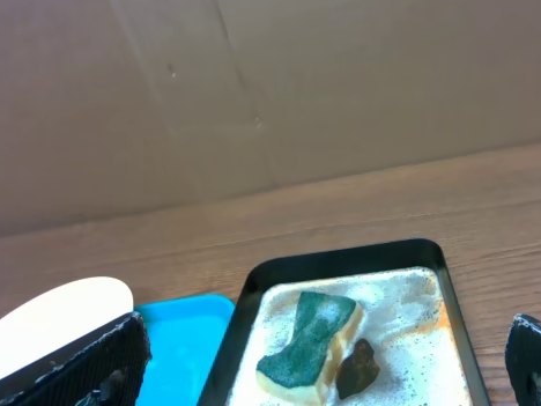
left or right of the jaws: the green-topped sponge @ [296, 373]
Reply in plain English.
The answer is left.

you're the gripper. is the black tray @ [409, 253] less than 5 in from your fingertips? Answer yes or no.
no

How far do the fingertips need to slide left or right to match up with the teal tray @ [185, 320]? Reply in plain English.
Probably 5.7 in left.

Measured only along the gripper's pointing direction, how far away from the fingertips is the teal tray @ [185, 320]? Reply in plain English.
Approximately 8.9 in.

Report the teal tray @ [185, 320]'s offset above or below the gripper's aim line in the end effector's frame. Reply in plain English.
The TCP, moving up or down in the gripper's frame to center on the teal tray @ [185, 320], needs to go 8.2 in down.

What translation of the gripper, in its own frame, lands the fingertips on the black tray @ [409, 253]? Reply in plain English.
The hand-frame displacement from the fingertips to the black tray @ [409, 253] is 3.2 in right, 5.1 in down and 9.3 in forward.

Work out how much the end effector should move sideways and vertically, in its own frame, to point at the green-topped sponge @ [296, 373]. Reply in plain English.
It's 0.8 in left and 6.0 in down in the gripper's frame.

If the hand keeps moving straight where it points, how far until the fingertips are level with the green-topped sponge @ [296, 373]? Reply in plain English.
About 4.6 in.

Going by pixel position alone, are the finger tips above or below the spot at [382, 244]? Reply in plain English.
In the frame, the finger tips are below the spot at [382, 244].

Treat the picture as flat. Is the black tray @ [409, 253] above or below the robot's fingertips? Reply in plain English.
In the picture, the black tray @ [409, 253] is above the robot's fingertips.

